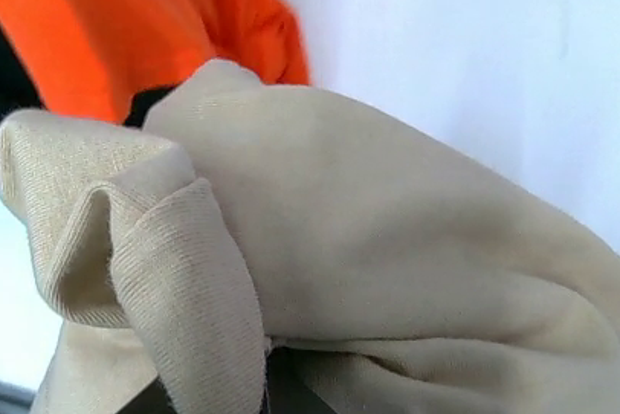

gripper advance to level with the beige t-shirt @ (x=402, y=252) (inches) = 0.6
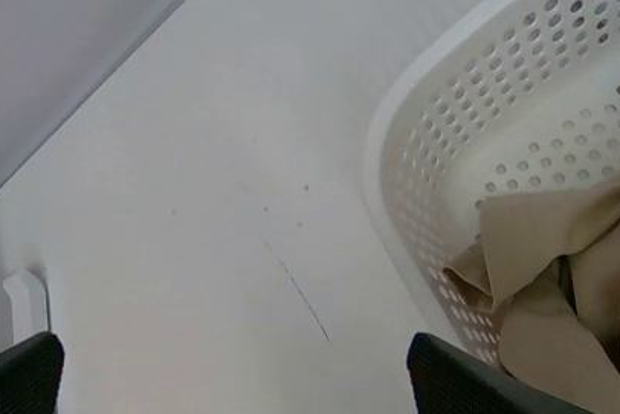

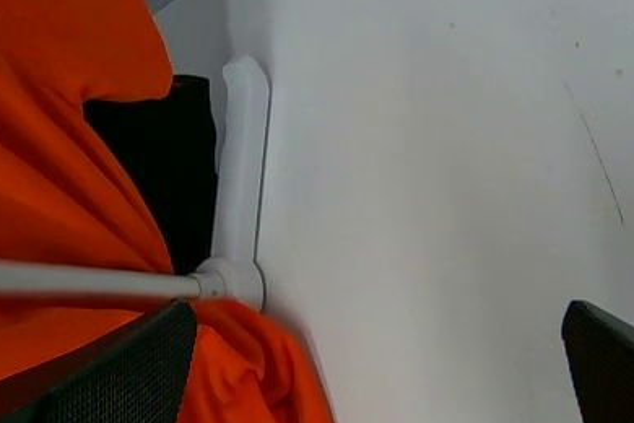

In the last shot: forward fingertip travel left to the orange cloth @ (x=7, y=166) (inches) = 6.6
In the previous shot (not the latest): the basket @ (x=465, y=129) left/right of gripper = right
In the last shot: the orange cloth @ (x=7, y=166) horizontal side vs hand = left
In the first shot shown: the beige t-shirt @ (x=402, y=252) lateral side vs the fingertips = right
